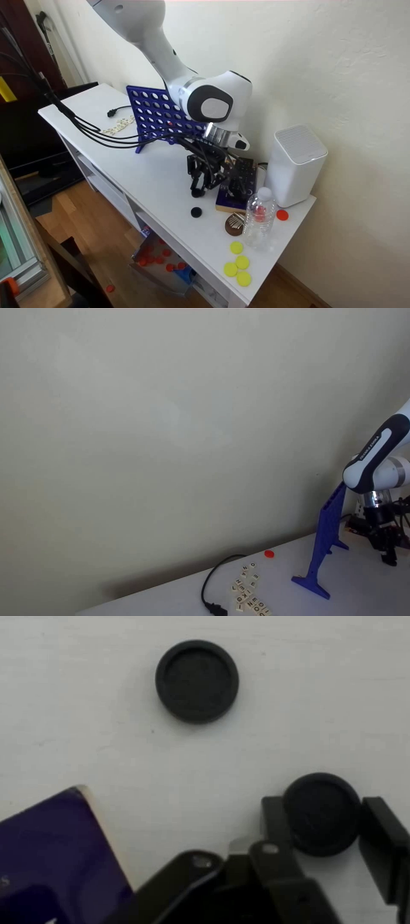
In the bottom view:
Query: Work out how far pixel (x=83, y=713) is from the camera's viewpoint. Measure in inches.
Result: Around 7.0 inches.
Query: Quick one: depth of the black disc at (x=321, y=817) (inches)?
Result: 6.5 inches.
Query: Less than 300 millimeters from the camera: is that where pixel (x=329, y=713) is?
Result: Yes
